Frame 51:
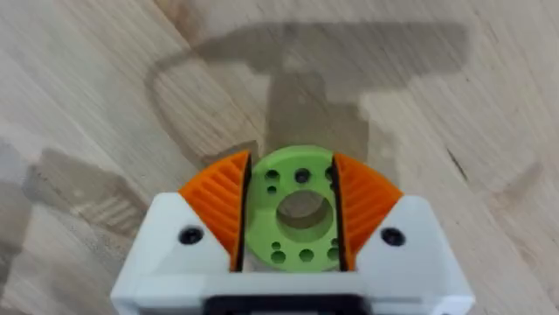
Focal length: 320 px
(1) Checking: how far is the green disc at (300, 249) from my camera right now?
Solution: 20.5 centimetres
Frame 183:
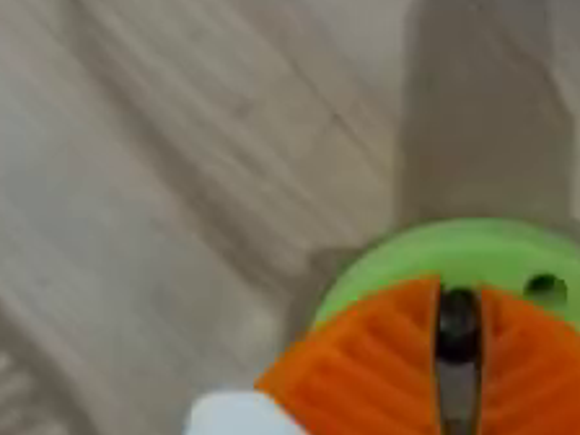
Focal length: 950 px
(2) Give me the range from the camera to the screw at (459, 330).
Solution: 18.6 centimetres
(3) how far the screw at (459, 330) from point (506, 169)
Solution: 4.8 centimetres
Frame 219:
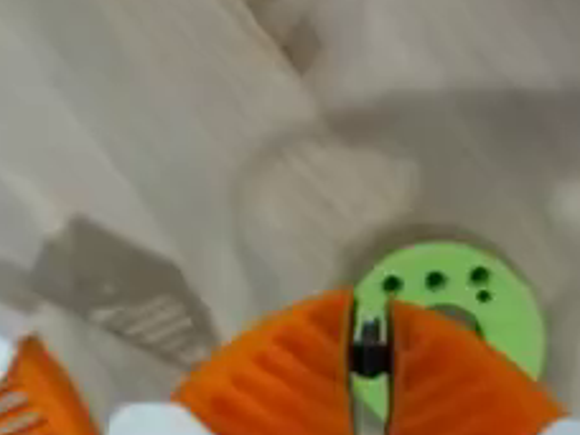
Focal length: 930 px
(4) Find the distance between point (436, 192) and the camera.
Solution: 41.2 centimetres
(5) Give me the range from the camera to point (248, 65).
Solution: 41.4 centimetres
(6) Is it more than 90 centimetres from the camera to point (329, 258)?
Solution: No
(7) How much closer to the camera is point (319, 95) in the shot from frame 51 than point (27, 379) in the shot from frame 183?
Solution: 4.6 centimetres
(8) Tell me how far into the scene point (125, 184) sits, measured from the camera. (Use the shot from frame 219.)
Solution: 42.6 centimetres
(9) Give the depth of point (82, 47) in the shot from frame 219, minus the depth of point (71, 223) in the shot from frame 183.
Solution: 18.4 centimetres
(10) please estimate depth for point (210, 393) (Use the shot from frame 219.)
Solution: 16.5 centimetres
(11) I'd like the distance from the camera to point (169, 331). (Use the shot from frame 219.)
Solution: 43.3 centimetres
